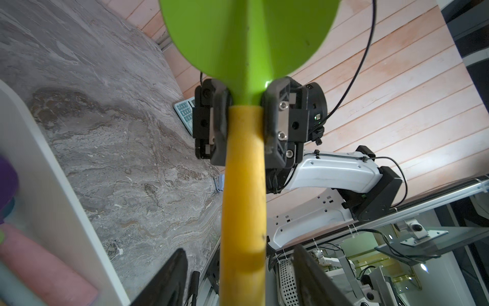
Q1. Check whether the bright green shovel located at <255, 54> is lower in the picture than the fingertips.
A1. No.

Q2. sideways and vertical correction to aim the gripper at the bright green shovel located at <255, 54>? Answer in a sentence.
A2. You point straight at the bright green shovel located at <255, 54> after moving 7 mm to the right and 92 mm up.

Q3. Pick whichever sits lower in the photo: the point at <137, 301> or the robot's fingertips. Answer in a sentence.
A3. The point at <137, 301> is lower in the photo.

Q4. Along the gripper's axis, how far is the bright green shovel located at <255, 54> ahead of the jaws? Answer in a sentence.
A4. Along where the gripper points, the separation between its tips and the bright green shovel located at <255, 54> is 34 mm.

